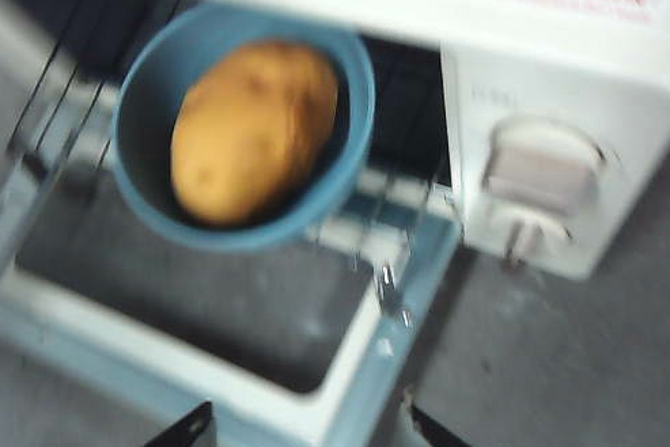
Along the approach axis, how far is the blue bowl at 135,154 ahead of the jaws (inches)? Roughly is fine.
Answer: 7in
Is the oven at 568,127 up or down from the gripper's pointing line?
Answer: up
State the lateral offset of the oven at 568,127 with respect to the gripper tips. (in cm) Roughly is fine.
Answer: 8cm to the right
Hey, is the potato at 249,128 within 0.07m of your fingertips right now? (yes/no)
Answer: no
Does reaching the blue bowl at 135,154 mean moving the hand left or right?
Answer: left
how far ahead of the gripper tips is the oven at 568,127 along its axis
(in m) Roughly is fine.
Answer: 0.08m
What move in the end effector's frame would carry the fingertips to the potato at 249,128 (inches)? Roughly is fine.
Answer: 1in to the left; 2in up; 6in forward
